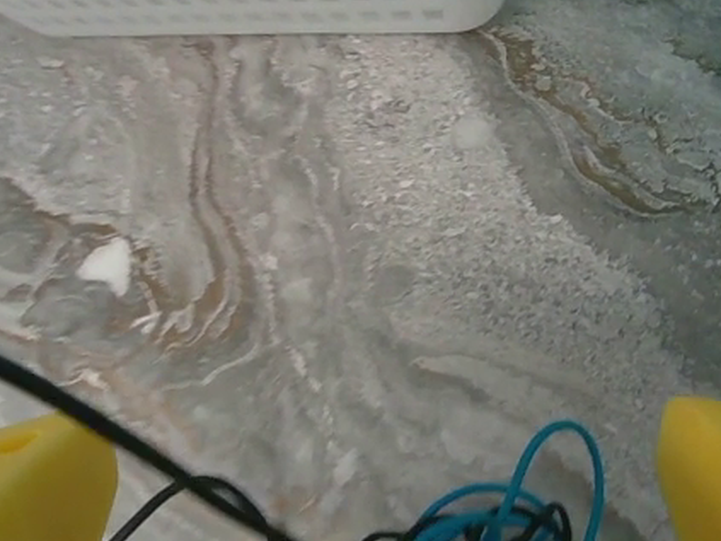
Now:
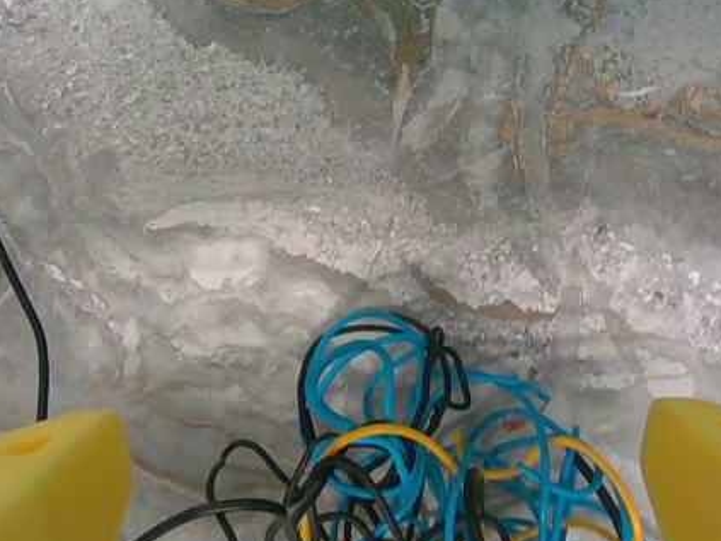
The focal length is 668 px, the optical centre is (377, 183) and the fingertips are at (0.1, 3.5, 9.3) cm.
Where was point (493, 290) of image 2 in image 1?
out of view
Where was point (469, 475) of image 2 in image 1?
out of view
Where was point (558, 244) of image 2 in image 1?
out of view
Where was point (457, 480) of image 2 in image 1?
out of view
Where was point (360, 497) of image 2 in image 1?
out of view
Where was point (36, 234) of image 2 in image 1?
[299, 316]
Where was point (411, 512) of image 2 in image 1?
out of view
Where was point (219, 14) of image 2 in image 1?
[574, 192]
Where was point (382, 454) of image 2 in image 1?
out of view
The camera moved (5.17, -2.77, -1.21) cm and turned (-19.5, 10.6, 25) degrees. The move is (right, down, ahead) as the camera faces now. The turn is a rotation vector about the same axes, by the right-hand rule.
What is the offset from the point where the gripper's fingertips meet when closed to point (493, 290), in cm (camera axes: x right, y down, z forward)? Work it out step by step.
Match in image 1: out of view, so can't triangulate
Estimated depth ≈ 18.1 cm
Right of the camera = (x − centre x) × depth / focal length = (493 − 377) × 18.1 / 668 = 3.1 cm
Down from the camera = (y − centre y) × depth / focal length = (290 − 183) × 18.1 / 668 = 2.9 cm
Offset = (right, down, depth) − fingertips = (3.1, 2.9, 18.1) − (0.1, 3.5, 9.3) = (3.0, -0.6, 8.8) cm
Between the fingers? no
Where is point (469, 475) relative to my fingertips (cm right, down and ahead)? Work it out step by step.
Match in image 1: out of view, so can't triangulate
Estimated depth ≈ 16.5 cm
Right of the camera = (x − centre x) × depth / focal length = (469 − 377) × 16.5 / 668 = 2.3 cm
Down from the camera = (y − centre y) × depth / focal length = (475 − 183) × 16.5 / 668 = 7.2 cm
Offset = (right, down, depth) − fingertips = (2.3, 7.2, 16.5) − (0.1, 3.5, 9.3) = (2.2, 3.7, 7.2) cm
Between the fingers? no
